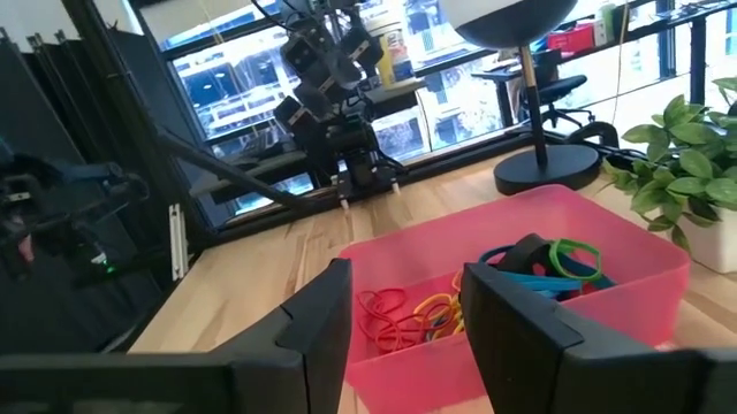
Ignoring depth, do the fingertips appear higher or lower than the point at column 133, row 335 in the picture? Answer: higher
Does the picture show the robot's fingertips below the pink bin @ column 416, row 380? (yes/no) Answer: no
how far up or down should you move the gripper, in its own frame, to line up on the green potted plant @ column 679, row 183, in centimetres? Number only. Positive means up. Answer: -2.4
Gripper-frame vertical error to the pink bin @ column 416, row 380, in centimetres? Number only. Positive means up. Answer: -14.7
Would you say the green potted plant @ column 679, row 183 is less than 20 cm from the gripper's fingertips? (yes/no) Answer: no
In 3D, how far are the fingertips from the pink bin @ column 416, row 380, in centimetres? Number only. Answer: 18.2
